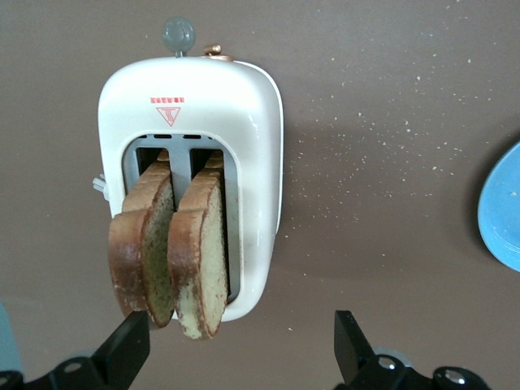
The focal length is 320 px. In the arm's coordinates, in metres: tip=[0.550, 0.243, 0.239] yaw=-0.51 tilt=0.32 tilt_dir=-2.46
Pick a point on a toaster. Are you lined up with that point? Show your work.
Toaster: at (244, 122)
Where the gripper would land: (262, 235)
Gap right in the picture ~ -0.010 m
Gap up in the picture ~ 0.087 m
Picture right, in the arm's axes = (cos(yaw), sin(yaw)) = (cos(-0.51), sin(-0.51)) = (0.873, -0.488)
Picture up, in the arm's axes = (-sin(yaw), cos(yaw)) = (0.488, 0.873)
Move = gap right * picture right + gap up * picture up = -0.010 * (0.873, -0.488) + 0.087 * (0.488, 0.873) = (0.034, 0.081) m
New position = tip + move = (0.550, 0.243) + (0.034, 0.081) = (0.584, 0.324) m
Distance to move = sqrt(0.034**2 + 0.081**2) = 0.088 m
Lined up (within 0.02 m)? 0.088 >= 0.02, so no
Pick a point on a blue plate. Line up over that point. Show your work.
Blue plate: at (500, 211)
Where the gripper would land: (262, 235)
Gap right in the picture ~ 0.263 m
Gap up in the picture ~ -0.040 m (measured in the arm's xy plane; from this camera angle, the point appears above the landing spot)
Picture right, in the arm's axes = (cos(yaw), sin(yaw)) = (cos(-0.51), sin(-0.51)) = (0.873, -0.488)
Picture up, in the arm's axes = (-sin(yaw), cos(yaw)) = (0.488, 0.873)
Move = gap right * picture right + gap up * picture up = 0.263 * (0.873, -0.488) + (-0.040) * (0.488, 0.873) = (0.210, -0.163) m
New position = tip + move = (0.550, 0.243) + (0.210, -0.163) = (0.760, 0.080) m
Distance to move = sqrt(0.210**2 + (-0.163)**2) = 0.266 m
Lined up to begin with (within 0.02 m)? 0.266 >= 0.02, so no
